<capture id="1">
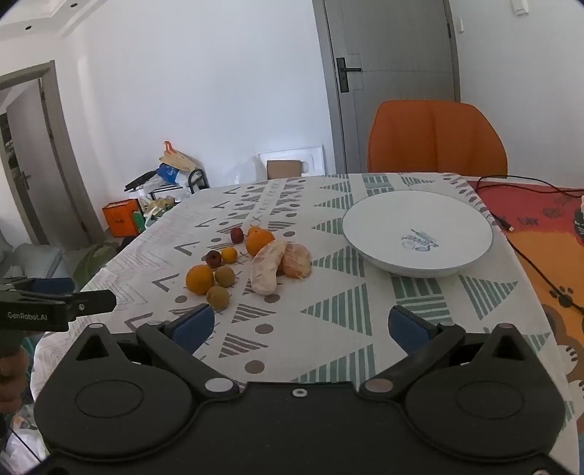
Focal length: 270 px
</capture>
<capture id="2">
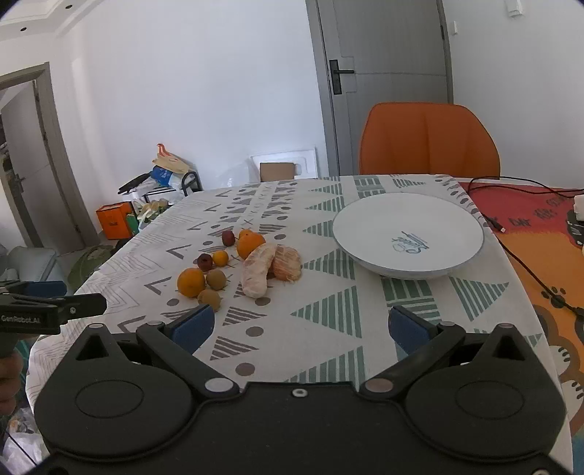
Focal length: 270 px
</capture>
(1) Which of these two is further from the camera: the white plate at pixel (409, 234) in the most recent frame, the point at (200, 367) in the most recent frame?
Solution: the white plate at pixel (409, 234) in the most recent frame
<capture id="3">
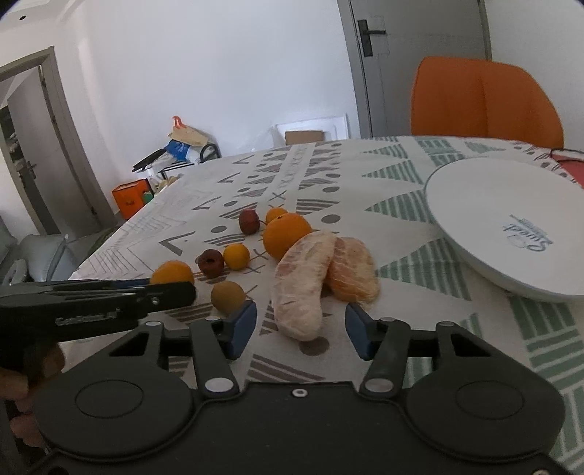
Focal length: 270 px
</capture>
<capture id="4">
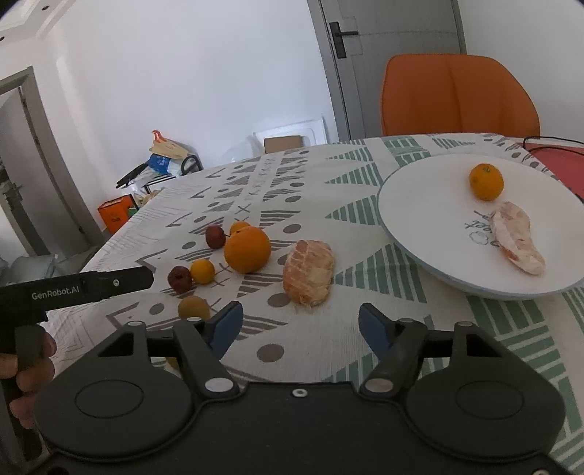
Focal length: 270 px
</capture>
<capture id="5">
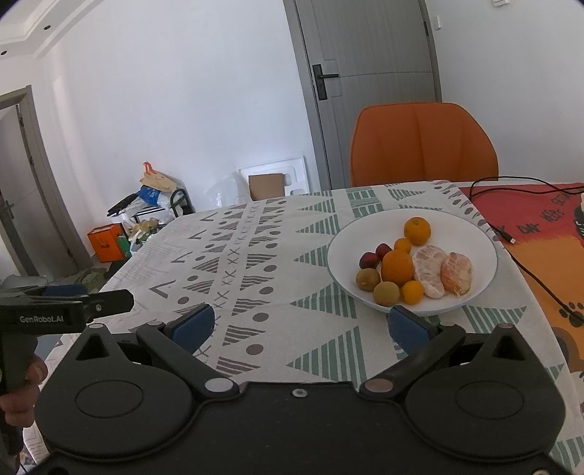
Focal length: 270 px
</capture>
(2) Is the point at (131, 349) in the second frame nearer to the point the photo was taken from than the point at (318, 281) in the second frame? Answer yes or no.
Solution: yes
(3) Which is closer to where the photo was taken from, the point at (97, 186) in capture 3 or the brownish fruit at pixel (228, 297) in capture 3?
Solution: the brownish fruit at pixel (228, 297) in capture 3
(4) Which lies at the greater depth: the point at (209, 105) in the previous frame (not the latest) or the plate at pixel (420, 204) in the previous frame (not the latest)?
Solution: the point at (209, 105) in the previous frame (not the latest)
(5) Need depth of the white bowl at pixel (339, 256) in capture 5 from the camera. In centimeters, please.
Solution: 32.5 cm
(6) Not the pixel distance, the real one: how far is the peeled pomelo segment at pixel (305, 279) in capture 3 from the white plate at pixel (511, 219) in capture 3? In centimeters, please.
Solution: 20.7 cm
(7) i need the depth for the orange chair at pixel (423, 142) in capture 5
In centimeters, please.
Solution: 74.0 cm
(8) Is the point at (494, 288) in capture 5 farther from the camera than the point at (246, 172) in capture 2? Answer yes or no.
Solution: no
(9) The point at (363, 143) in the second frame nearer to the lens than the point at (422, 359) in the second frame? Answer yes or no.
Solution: no
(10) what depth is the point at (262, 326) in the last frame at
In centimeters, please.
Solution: 29.1 cm
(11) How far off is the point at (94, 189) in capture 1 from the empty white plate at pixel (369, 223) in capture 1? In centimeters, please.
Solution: 286.8 cm
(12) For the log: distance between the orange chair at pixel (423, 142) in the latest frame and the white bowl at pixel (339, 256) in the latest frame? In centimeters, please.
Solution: 62.2 cm
